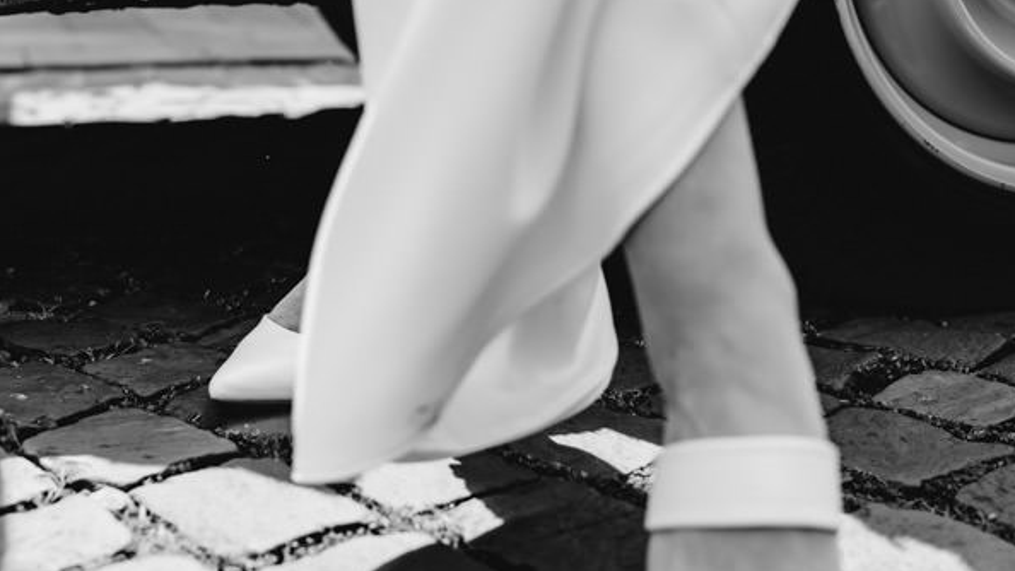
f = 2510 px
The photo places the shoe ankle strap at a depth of 0.915 metres.
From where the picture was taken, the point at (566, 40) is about 0.910 metres away.
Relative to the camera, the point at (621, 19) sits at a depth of 0.913 metres.
